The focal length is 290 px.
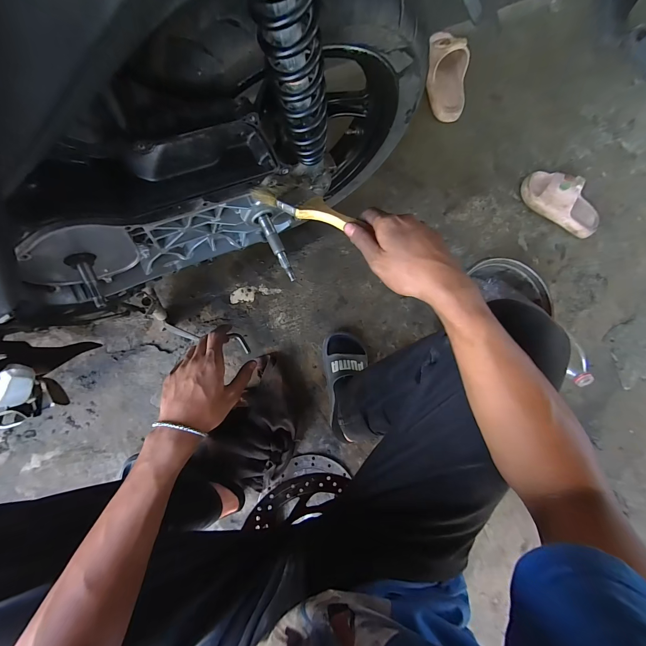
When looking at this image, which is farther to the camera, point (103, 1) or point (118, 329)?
point (118, 329)

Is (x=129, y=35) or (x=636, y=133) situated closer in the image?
(x=129, y=35)

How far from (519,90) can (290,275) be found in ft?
3.25

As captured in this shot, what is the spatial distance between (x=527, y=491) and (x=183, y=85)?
0.50 meters

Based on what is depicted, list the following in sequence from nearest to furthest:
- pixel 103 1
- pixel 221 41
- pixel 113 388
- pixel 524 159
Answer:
1. pixel 103 1
2. pixel 221 41
3. pixel 113 388
4. pixel 524 159

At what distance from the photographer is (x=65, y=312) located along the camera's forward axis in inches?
19.08

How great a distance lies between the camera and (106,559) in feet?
0.86

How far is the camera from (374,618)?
242 mm

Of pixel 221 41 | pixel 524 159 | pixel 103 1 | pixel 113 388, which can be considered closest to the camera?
pixel 103 1

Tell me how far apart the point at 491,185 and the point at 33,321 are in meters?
1.10

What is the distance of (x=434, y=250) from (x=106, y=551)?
16.31 inches

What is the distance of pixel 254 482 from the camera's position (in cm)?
63.4

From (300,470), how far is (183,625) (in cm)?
38.4

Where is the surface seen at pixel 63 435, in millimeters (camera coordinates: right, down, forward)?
(-560, 242, 627)

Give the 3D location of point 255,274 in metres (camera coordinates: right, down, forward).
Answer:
(-0.171, -0.123, 0.731)

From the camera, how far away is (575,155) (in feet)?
2.94

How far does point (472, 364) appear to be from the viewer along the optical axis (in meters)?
0.28

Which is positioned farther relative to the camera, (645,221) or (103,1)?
(645,221)

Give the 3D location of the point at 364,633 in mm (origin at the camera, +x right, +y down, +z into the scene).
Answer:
(33, 244, 228)

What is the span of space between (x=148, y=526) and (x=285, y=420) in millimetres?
383

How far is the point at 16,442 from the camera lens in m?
0.61

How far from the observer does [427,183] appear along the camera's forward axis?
32.21 inches

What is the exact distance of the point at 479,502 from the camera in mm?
323
